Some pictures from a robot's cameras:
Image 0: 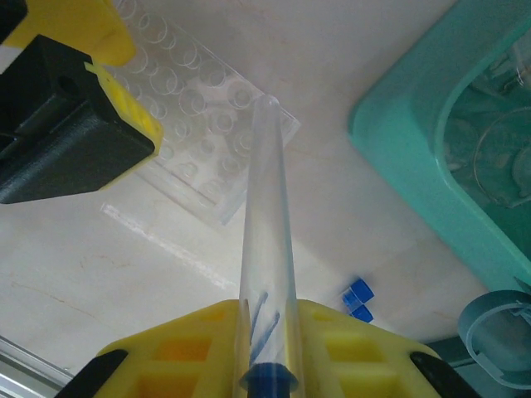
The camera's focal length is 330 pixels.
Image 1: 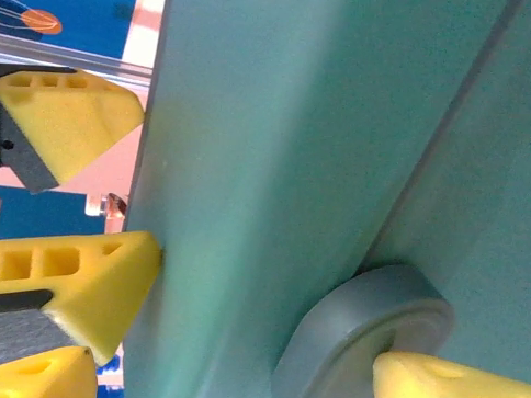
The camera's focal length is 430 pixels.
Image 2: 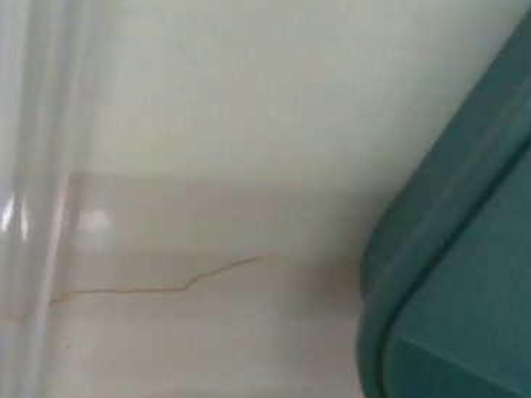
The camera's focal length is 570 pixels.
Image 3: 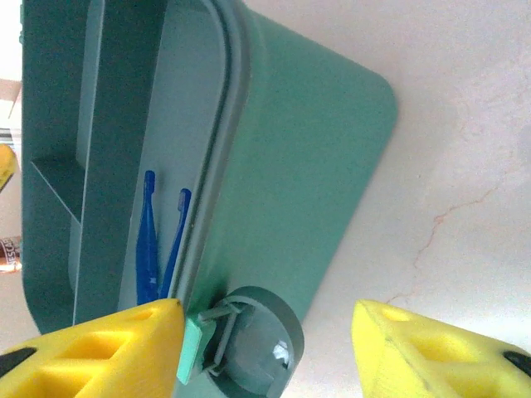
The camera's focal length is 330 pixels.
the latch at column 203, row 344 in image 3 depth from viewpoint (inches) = 4
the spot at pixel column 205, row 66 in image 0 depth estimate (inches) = 8
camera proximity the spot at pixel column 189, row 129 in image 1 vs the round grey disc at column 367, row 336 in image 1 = round grey disc at column 367, row 336 in image 1
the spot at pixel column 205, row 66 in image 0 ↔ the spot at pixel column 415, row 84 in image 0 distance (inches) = 5
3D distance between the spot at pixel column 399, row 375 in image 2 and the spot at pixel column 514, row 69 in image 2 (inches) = 2
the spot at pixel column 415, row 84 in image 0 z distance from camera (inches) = 6
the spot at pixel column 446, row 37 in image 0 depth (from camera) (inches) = 6
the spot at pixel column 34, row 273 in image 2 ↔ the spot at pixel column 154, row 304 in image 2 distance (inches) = 1
